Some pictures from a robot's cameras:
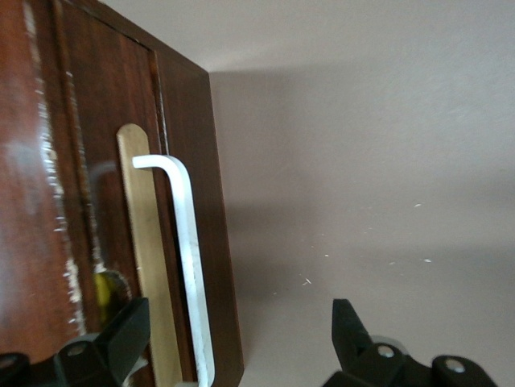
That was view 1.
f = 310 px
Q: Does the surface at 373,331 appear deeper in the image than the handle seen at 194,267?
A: Yes.
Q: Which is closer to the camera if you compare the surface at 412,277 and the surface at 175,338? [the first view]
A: The surface at 175,338.
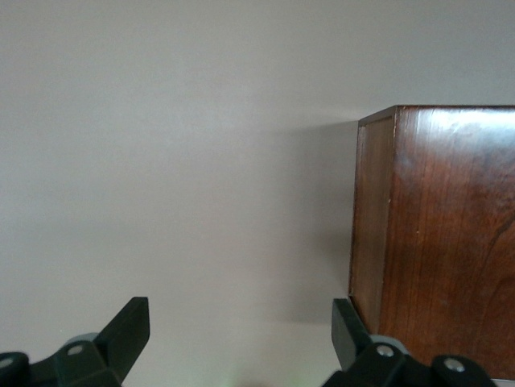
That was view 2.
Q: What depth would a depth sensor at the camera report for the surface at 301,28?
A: 55.8 centimeters.
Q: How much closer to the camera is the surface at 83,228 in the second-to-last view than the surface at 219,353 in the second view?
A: 51.6 centimeters.
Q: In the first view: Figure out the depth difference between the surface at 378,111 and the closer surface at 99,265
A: 13.4 centimeters.
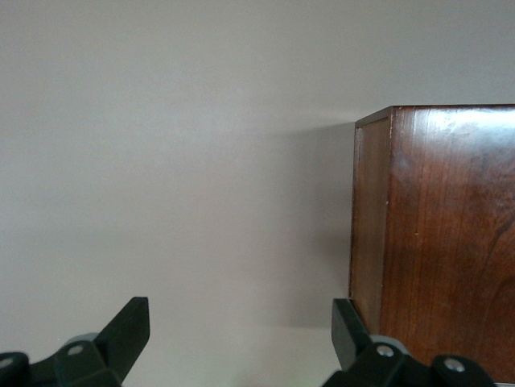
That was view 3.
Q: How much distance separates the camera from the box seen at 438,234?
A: 37.2 centimeters.
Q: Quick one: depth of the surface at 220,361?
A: 66.3 centimeters.
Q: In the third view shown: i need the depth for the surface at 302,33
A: 55.5 centimeters.
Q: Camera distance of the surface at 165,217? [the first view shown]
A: 21.2 centimeters.
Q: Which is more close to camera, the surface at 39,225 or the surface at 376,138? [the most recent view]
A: The surface at 376,138.
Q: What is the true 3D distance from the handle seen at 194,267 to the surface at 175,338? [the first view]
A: 5.0 centimeters.
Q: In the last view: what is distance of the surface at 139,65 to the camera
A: 59.1 centimeters.
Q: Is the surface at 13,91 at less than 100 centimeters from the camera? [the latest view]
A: Yes.
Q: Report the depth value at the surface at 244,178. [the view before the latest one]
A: 60.9 centimeters.
